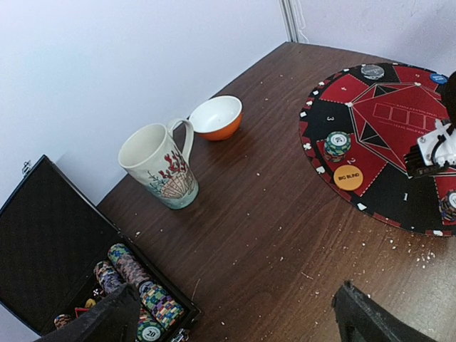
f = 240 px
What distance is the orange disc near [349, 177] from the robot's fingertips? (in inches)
approx. 12.8 inches
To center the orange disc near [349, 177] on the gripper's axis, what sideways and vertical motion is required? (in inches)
right 7.0 inches, down 2.5 inches
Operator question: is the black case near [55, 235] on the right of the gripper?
no
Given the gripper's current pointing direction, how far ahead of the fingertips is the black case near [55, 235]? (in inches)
approx. 7.8 inches
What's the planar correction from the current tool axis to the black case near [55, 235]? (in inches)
left 12.9 inches, down 6.0 inches
